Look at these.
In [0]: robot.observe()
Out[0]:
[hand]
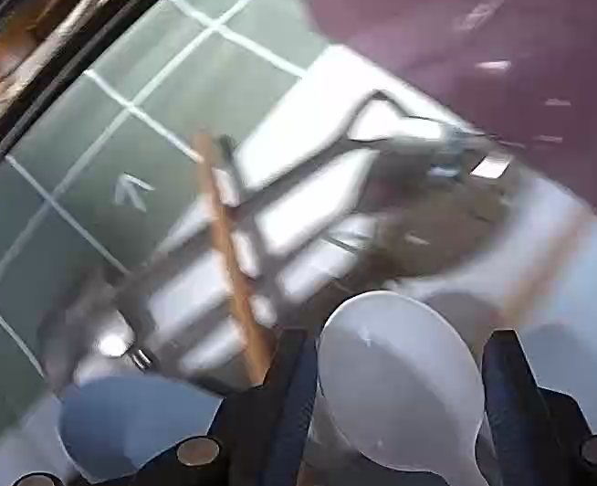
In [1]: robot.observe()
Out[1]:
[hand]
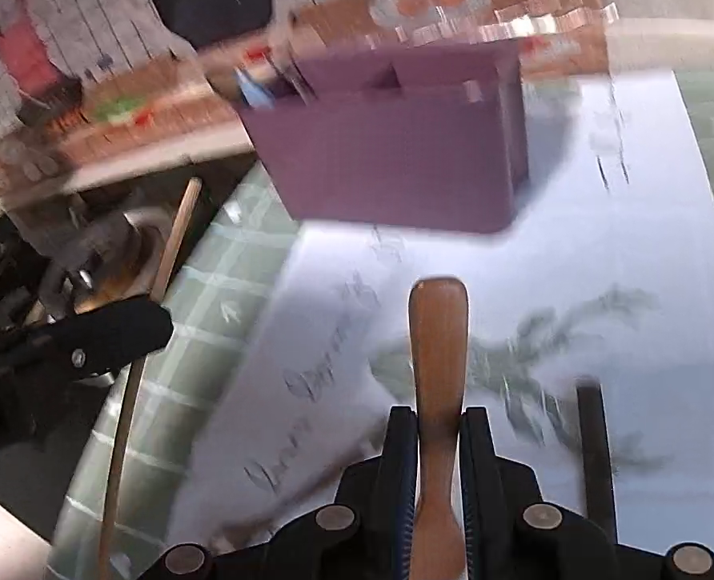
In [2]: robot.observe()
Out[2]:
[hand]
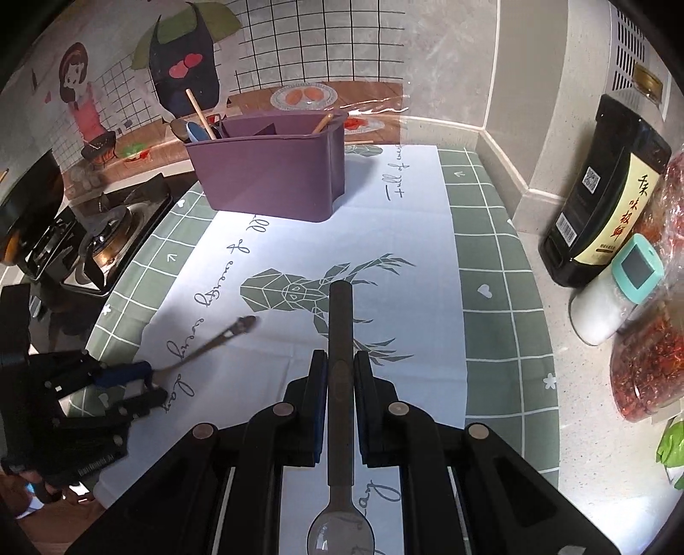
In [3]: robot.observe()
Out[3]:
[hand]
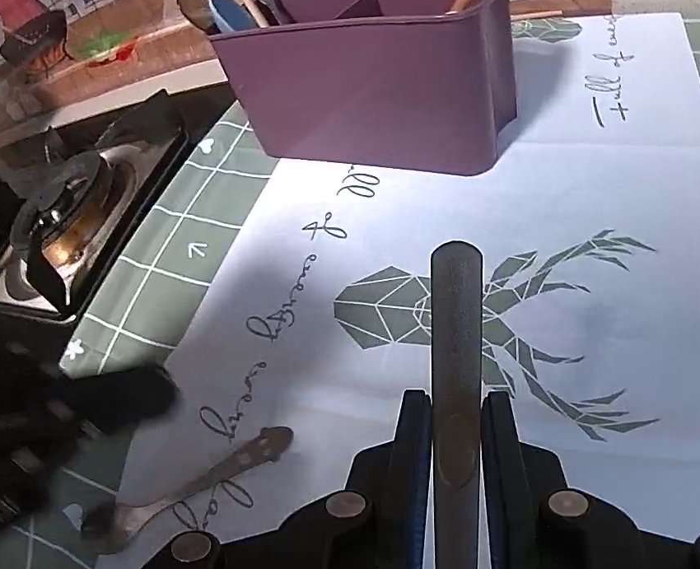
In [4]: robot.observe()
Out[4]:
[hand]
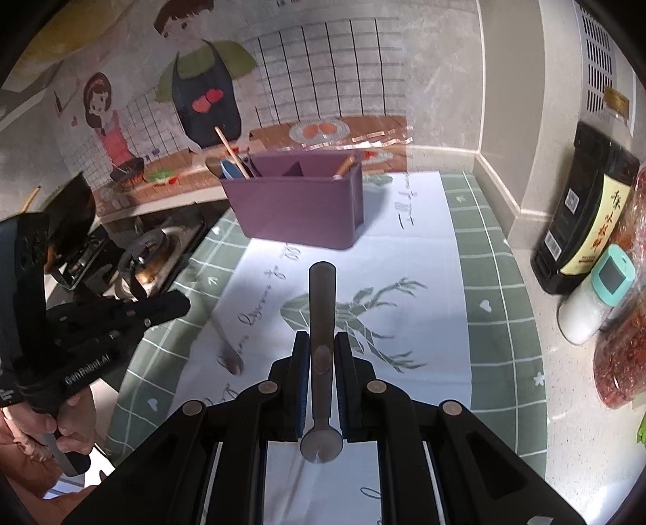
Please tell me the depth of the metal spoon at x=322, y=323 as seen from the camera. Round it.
12 centimeters
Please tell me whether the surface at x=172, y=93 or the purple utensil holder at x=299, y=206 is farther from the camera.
the surface at x=172, y=93
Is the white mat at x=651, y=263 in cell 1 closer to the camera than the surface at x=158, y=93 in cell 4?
yep
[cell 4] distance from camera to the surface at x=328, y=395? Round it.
12 centimeters
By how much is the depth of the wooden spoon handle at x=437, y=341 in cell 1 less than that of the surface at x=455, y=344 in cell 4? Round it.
10 centimeters
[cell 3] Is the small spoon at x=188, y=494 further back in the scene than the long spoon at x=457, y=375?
yep
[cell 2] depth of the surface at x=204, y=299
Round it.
24 centimeters
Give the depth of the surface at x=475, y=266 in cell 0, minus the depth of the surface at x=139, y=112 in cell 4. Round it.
-25 centimeters
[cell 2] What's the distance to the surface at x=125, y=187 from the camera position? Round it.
44 centimeters
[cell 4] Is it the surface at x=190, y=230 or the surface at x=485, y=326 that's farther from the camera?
the surface at x=190, y=230
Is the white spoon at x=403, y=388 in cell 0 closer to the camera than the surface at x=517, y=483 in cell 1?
nope
